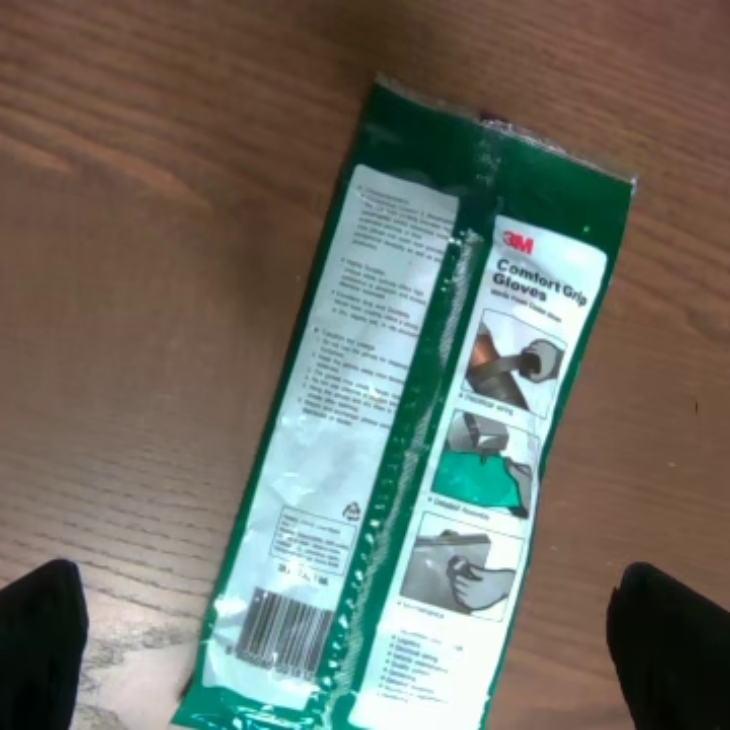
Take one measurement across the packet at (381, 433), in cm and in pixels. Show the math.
Actual size ≈ 12.6 cm
Endpoints: (273, 400), (539, 481)
Size in the image = sqrt((539 - 273)^2 + (481 - 400)^2) = 278 px
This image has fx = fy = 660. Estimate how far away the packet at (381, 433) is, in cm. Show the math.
Depth = focal length * actual size / size in the image = 660 * 12.6 / 278 = 29.9 cm
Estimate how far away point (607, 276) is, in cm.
31.8
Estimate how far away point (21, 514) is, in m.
0.283
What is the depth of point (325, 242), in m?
0.301
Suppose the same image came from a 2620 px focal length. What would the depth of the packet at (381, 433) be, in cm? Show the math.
Depth = focal length * actual size / size in the image = 2620 * 12.6 / 278 = 118.7 cm
